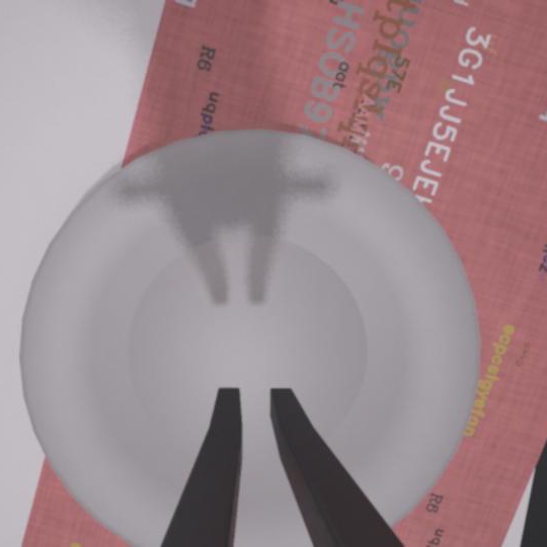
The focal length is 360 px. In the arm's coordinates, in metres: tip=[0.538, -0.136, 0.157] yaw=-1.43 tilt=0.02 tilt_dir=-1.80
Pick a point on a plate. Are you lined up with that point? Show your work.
Plate: pixel (253, 314)
Going straight down, the gripper lands at: (244, 344)
Offset right in the image ≈ 0.006 m
Offset up in the image ≈ 0.018 m
Image right, in the arm's axes = (cos(yaw), sin(yaw)) = (cos(-1.43), sin(-1.43)) = (0.140, -0.990)
Image up, in the arm's axes = (-sin(yaw), cos(yaw)) = (0.990, 0.140)
Move = offset right * image right + offset up * image up = 0.006 * (0.140, -0.990) + 0.018 * (0.990, 0.140) = (0.019, -0.003) m
Target = tip + move = (0.538, -0.136) + (0.019, -0.003) = (0.557, -0.139) m
Length of the move = sqrt(0.019^2 + (-0.003)^2) = 0.019 m
Lined up (within 0.02 m)? 0.019 < 0.02, so yes
